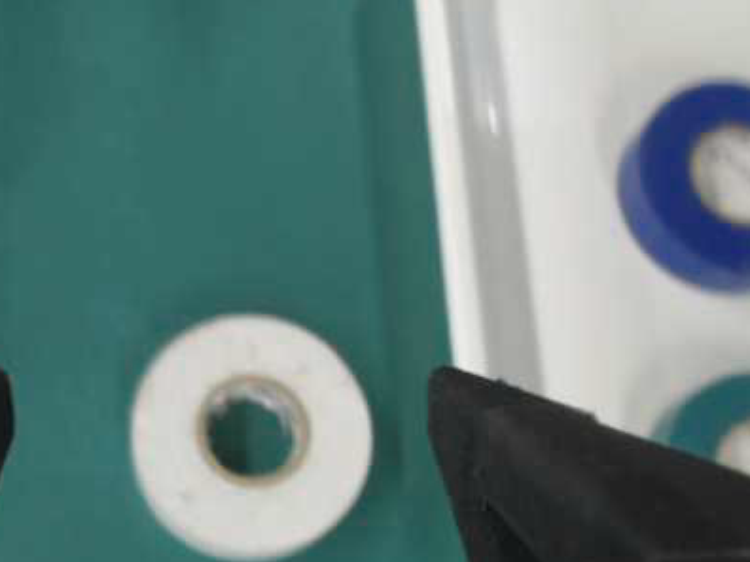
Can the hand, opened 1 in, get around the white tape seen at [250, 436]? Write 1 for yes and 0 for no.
0

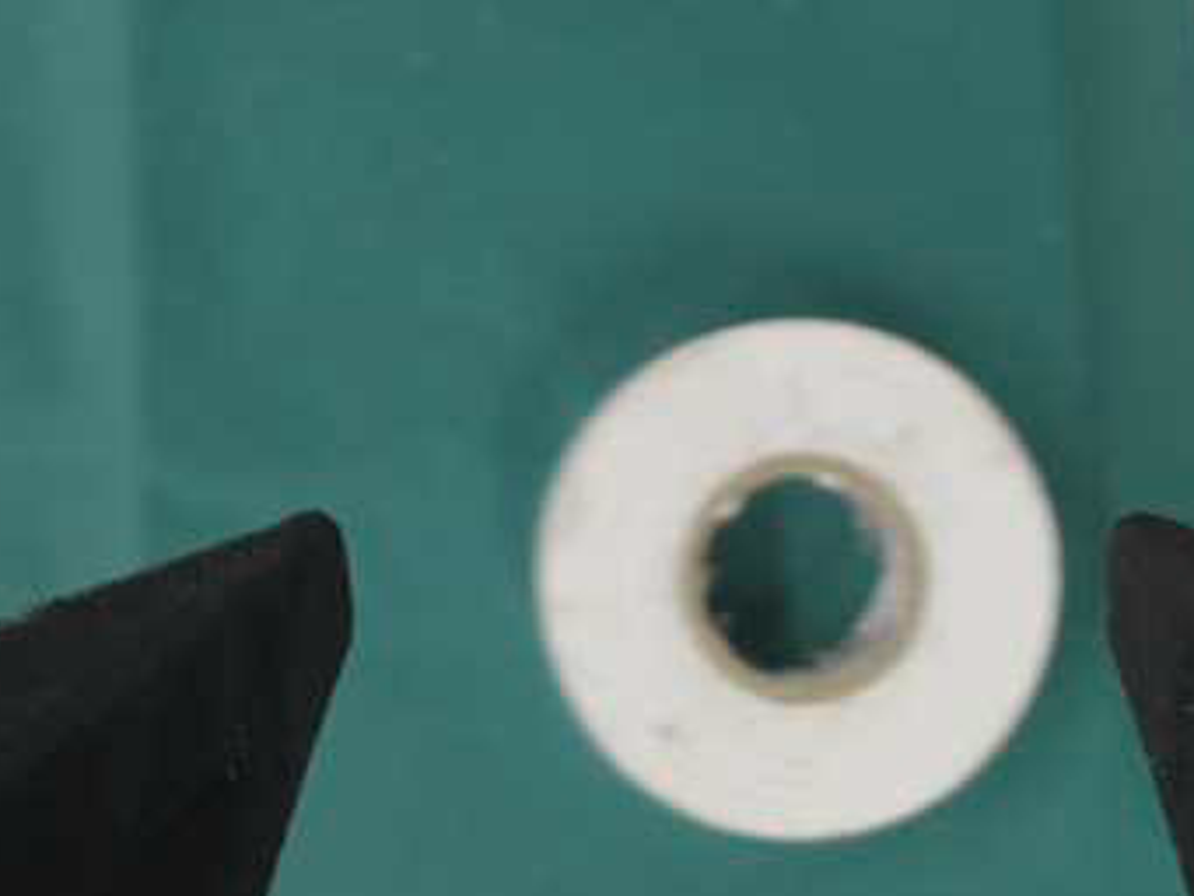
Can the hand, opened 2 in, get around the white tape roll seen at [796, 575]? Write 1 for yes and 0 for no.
0

